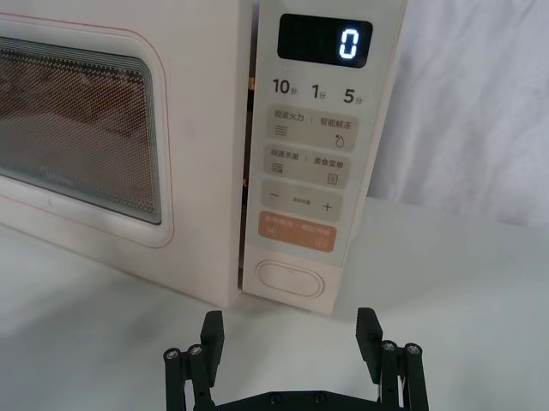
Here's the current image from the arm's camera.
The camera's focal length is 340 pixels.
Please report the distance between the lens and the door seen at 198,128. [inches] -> 9
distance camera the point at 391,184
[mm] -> 584
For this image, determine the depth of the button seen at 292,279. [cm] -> 27
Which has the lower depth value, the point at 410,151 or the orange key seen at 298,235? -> orange key seen at 298,235
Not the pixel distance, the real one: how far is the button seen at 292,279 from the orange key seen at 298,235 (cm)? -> 4
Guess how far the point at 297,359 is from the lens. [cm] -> 26
